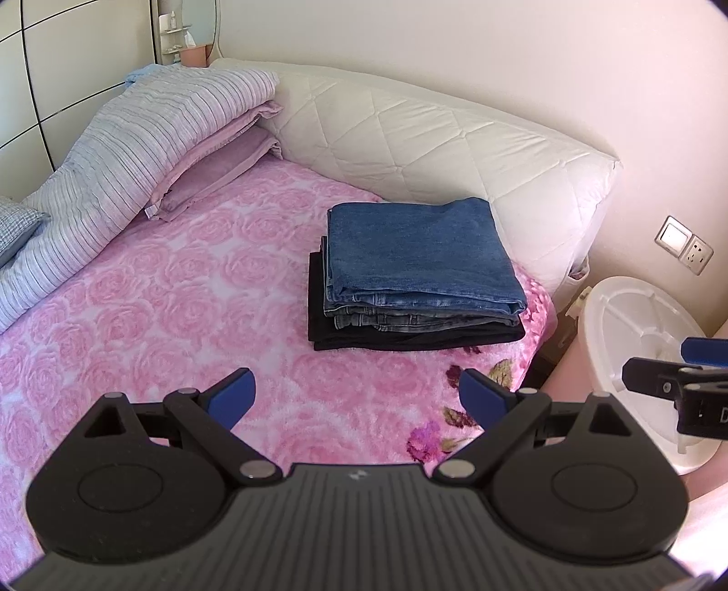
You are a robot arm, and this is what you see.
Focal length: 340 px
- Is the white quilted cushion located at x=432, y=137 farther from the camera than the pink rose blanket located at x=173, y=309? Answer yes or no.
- Yes
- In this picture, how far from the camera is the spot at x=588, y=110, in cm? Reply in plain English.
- In this image, the depth of the spot at x=588, y=110 is roughly 59.3 centimeters.
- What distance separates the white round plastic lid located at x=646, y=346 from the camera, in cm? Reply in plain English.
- Seen from the camera, the white round plastic lid located at x=646, y=346 lies at a depth of 59.3 centimeters.
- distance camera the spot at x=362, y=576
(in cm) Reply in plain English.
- Looking through the camera, the spot at x=362, y=576 is about 3.8 centimeters away.
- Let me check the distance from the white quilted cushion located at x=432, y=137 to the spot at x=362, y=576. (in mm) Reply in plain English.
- The vector from the white quilted cushion located at x=432, y=137 to the spot at x=362, y=576 has a length of 818 millimeters.
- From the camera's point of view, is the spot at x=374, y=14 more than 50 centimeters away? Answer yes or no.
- Yes
